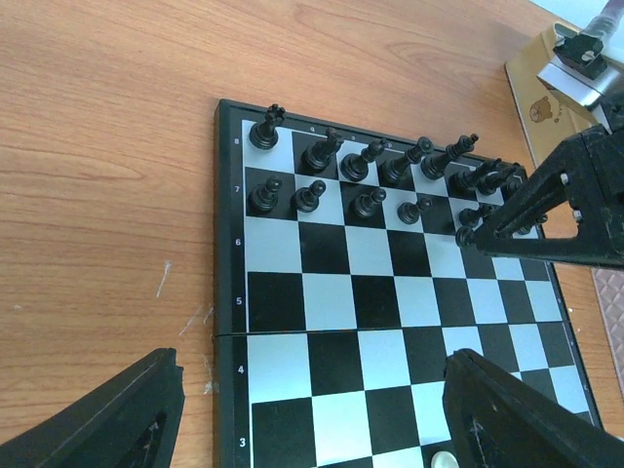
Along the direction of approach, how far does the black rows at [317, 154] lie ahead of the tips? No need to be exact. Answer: 16cm
